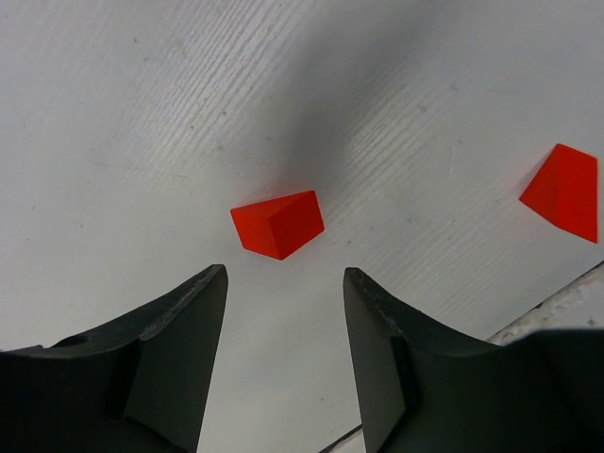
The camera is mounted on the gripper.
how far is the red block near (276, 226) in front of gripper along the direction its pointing 0.04 metres
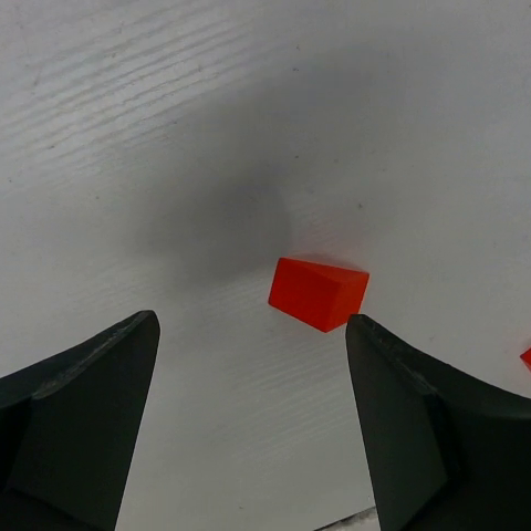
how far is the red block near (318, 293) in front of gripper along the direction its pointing 0.04 metres
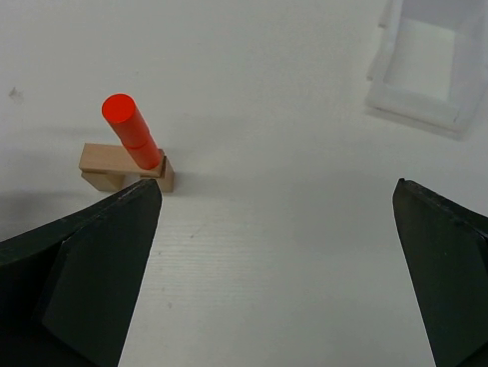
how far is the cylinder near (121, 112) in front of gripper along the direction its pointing 0.11 metres
